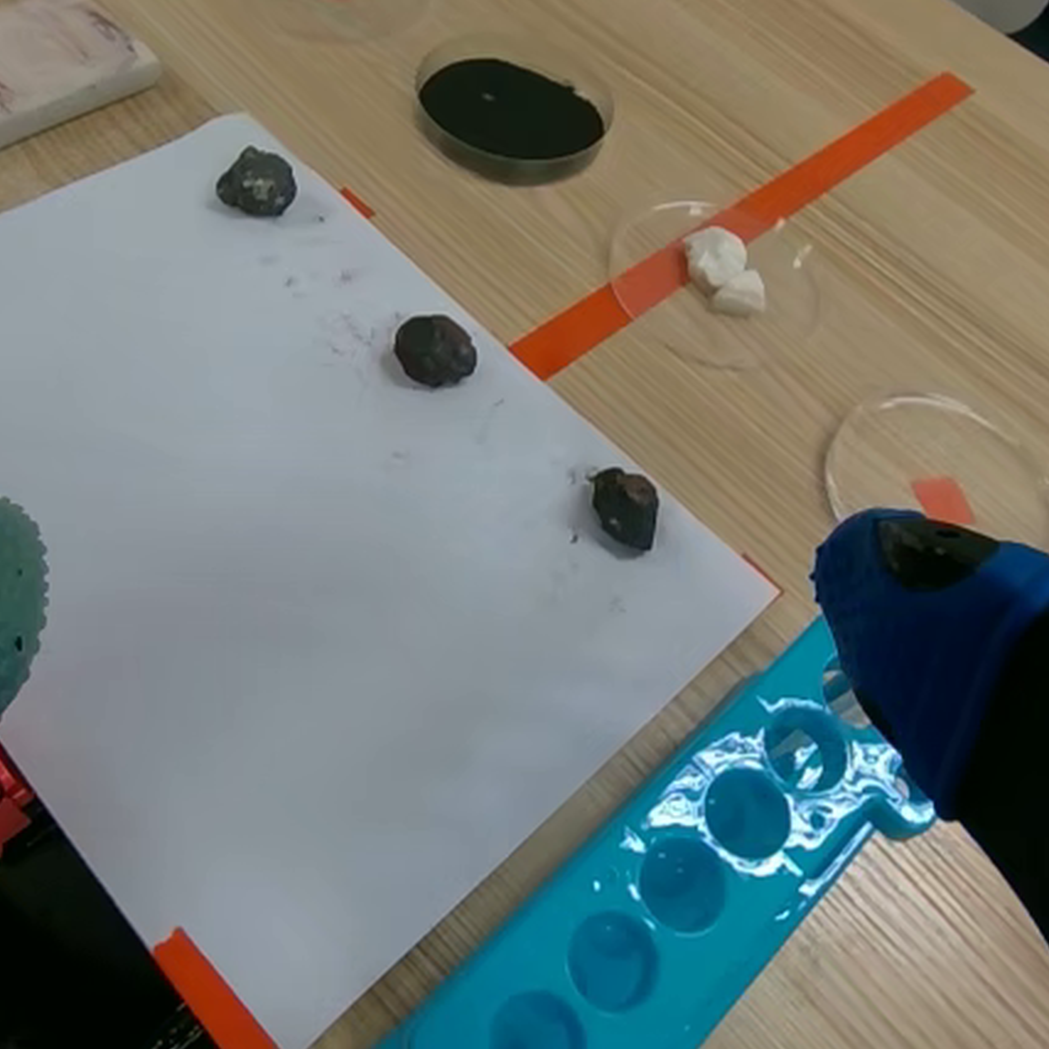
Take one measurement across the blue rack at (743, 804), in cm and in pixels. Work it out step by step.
Actual size: about 5.4 cm
Edges: (582, 851), (732, 1003)
Size in pixels = sqrt((732 - 582)^2 + (1003 - 851)^2) = 214 px
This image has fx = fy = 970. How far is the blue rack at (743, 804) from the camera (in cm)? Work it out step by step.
Distance = focal length * actual size / size in pixels = 970 * 5.4 / 214 = 24.5 cm
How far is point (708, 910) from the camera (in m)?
0.254
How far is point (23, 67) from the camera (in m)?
0.377
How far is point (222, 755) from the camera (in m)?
0.271
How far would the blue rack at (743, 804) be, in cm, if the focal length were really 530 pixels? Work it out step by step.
Distance = focal length * actual size / size in pixels = 530 * 5.4 / 214 = 13.4 cm
